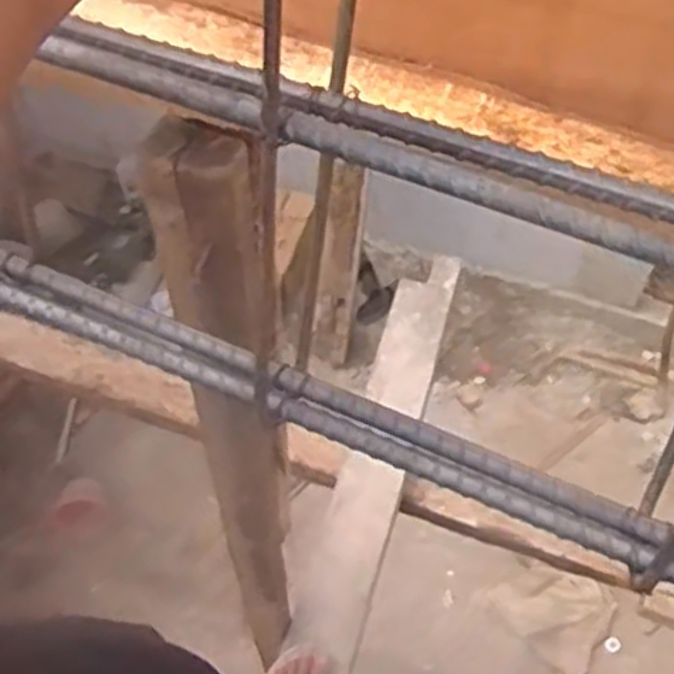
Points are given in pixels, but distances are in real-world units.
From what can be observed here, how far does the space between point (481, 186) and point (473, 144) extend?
3.3cm

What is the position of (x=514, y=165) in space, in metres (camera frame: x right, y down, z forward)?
(0.062, -0.060, 0.322)

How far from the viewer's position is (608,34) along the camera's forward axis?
1.392 feet

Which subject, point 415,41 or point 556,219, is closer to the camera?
point 556,219

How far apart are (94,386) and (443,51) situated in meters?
1.452

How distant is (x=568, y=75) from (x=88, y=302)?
0.256m

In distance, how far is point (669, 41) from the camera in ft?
1.362

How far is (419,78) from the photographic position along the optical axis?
467mm

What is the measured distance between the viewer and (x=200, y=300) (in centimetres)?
63.1

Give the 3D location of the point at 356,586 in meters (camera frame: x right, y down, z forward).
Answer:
(0.033, 0.418, 1.549)

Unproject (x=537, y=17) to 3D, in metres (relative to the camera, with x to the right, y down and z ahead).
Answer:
(0.094, -0.151, 0.432)

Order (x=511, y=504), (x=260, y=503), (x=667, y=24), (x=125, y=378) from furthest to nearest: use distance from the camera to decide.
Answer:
(x=125, y=378) > (x=260, y=503) > (x=667, y=24) > (x=511, y=504)

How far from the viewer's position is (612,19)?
1.369ft

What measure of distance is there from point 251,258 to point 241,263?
1.1 cm

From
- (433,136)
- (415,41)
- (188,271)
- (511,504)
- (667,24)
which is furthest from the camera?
(188,271)

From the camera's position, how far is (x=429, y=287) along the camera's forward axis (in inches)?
71.16

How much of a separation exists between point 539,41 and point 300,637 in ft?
4.202

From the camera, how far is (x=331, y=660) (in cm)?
146.9

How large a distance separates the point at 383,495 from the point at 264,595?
0.360 m

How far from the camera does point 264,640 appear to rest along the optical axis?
1.428 meters

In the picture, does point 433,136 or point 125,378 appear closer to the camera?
point 433,136

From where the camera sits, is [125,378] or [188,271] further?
[125,378]

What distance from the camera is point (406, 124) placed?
1.094 ft
